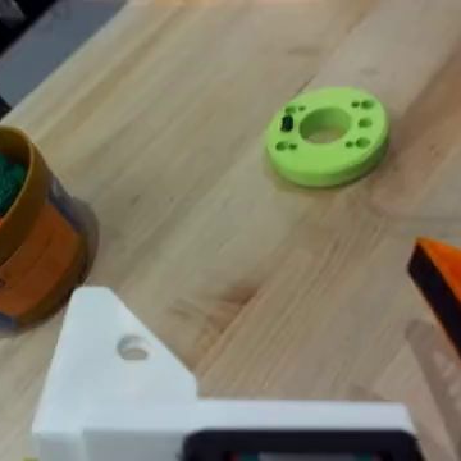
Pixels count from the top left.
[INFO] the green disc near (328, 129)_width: 0.09 meters.
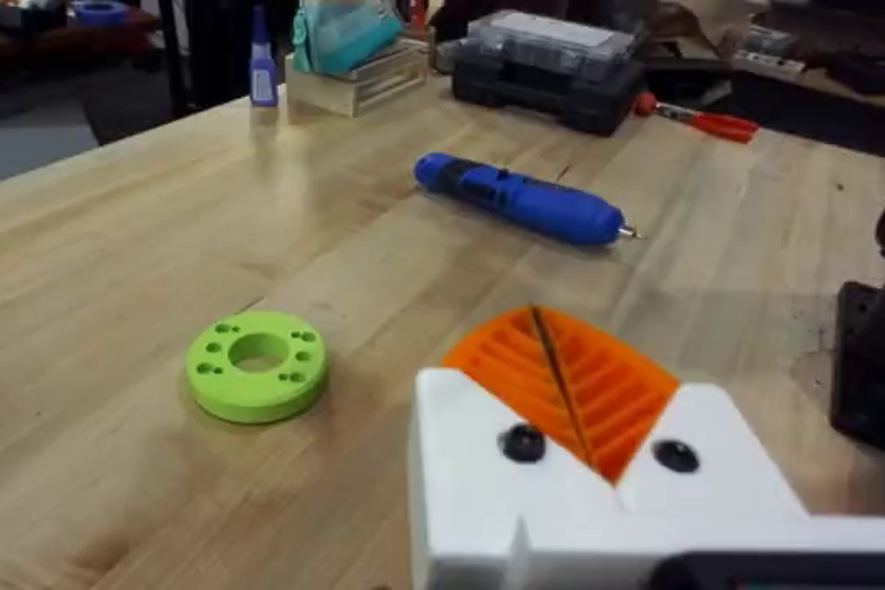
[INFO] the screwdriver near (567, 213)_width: 0.04 meters.
